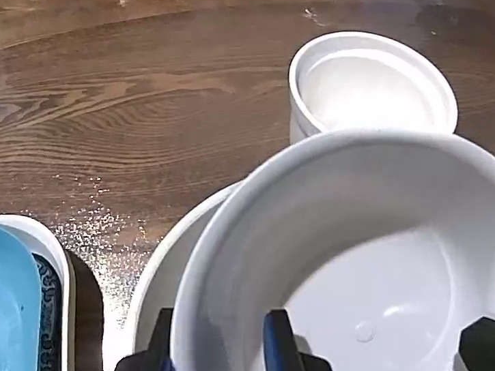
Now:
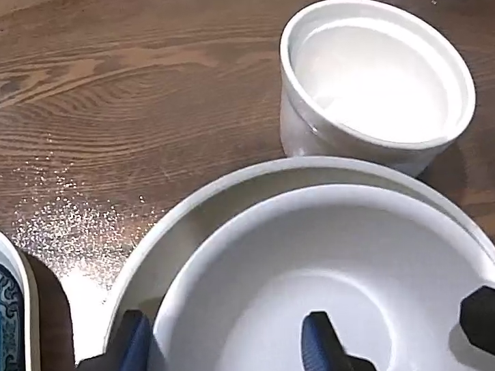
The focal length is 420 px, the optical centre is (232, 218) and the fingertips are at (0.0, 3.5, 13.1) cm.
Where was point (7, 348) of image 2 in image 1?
[43, 327]
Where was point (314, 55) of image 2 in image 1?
[320, 82]
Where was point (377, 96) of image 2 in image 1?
[375, 119]
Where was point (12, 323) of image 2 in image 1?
[49, 306]
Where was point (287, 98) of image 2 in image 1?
[295, 120]
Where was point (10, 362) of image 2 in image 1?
[45, 340]
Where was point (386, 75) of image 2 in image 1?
[383, 99]
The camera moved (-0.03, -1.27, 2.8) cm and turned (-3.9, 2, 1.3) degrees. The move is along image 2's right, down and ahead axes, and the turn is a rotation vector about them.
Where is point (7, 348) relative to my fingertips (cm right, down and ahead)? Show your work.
Same point in image 1: (43, 327)
Lens distortion: too large to triangulate
Estimated depth ≈ 13.5 cm
Right of the camera ≈ -8.4 cm
Down from the camera ≈ 4.8 cm
From the fingertips = (right, down, depth) − fingertips = (-8.4, 4.8, 13.5) − (0.0, 3.5, 13.1) = (-8.4, 1.3, 0.4) cm
Is that point where the fingertips would close? no
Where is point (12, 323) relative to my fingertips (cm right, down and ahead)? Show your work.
Same point in image 1: (49, 306)
Lens distortion: too large to triangulate
Estimated depth ≈ 14.3 cm
Right of the camera ≈ -8.5 cm
Down from the camera ≈ 4.1 cm
From the fingertips = (right, down, depth) − fingertips = (-8.5, 4.1, 14.3) − (0.0, 3.5, 13.1) = (-8.5, 0.6, 1.2) cm
Is that point where the fingertips would close? no
